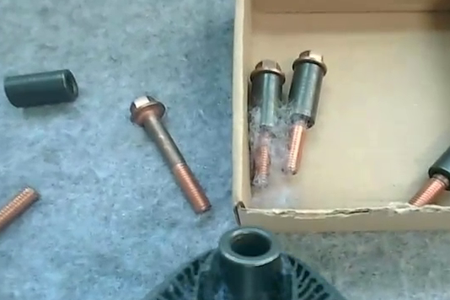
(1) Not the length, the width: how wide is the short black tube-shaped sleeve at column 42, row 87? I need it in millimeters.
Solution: Approximately 18mm.
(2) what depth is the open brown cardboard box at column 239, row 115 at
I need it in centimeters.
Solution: I'd estimate 17.1cm.
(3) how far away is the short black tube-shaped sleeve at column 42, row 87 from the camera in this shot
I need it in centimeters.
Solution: It's 21.8cm away.
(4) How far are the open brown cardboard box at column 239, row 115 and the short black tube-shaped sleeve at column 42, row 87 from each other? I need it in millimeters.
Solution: Roughly 128mm.
